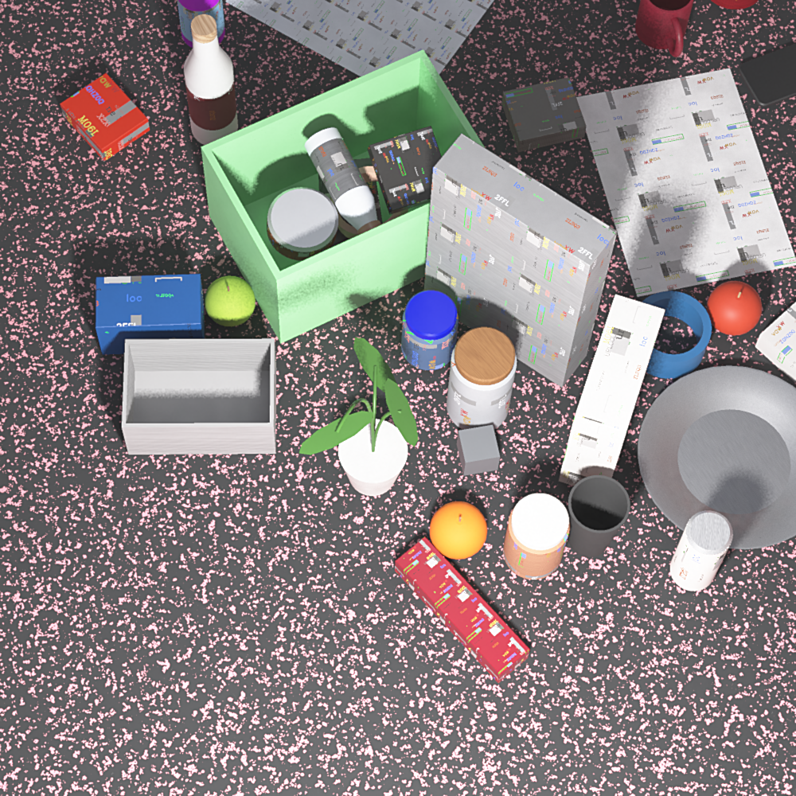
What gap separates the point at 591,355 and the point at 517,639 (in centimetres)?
39.1

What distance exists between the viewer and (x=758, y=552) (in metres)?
2.488

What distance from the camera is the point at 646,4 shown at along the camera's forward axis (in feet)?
8.876

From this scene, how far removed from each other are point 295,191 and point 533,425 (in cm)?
40.3

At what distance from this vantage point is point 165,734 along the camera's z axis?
2383 mm

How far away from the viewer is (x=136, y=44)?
108.44 inches

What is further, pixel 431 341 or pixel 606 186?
pixel 606 186

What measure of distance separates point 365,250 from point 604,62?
0.496m

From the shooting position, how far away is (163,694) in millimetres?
2401

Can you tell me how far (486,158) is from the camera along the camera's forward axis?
232.5cm

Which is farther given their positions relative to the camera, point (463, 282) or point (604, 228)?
point (463, 282)

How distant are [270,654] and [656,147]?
83.4cm

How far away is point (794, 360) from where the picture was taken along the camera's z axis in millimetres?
2552

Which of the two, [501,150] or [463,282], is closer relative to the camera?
[463,282]

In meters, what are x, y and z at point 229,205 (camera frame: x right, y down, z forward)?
(-0.200, -0.228, 2.495)

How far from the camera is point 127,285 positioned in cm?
252.5

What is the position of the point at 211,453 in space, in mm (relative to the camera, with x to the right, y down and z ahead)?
(-224, 66, 2520)

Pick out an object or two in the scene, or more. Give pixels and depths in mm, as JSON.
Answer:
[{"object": "box", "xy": [462, 610], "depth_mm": 2413}, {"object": "jar", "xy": [481, 378], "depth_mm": 2404}]
